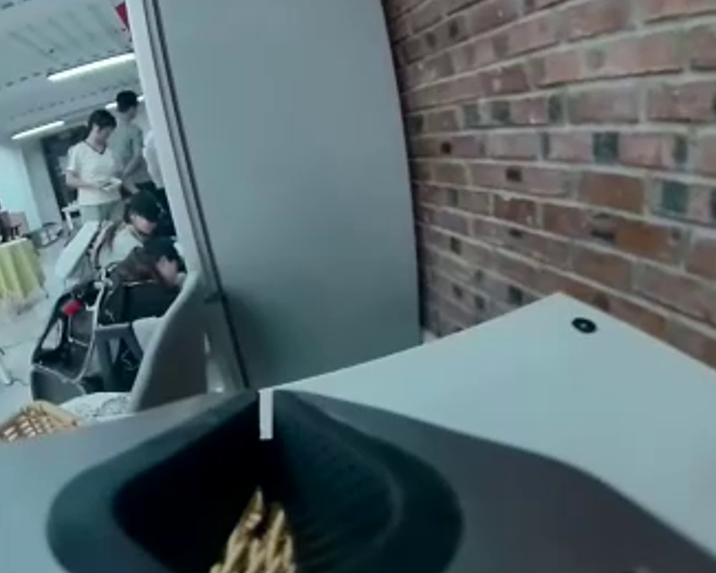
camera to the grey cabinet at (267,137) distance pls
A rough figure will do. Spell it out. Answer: five hundred ninety-eight millimetres
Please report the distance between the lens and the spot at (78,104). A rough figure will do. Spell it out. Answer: two thousand seven hundred six millimetres
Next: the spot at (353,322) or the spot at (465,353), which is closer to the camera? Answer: the spot at (465,353)
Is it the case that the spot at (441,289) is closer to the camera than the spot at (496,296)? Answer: no
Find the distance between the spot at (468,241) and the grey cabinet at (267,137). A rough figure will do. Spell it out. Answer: four hundred ninety-six millimetres
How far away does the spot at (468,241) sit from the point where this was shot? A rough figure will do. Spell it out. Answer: seven hundred sixty-five millimetres
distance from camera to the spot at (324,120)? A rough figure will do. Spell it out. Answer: six hundred thirty-five millimetres
